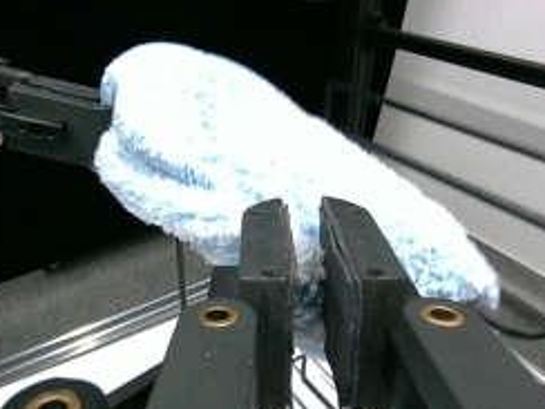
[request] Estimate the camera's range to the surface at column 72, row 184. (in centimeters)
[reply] 129.7 centimeters
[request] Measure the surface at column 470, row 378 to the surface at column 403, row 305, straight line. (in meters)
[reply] 0.021 meters
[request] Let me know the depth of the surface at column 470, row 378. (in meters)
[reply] 0.057 meters
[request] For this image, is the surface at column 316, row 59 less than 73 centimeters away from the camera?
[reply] no
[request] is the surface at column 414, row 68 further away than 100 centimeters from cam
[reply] yes
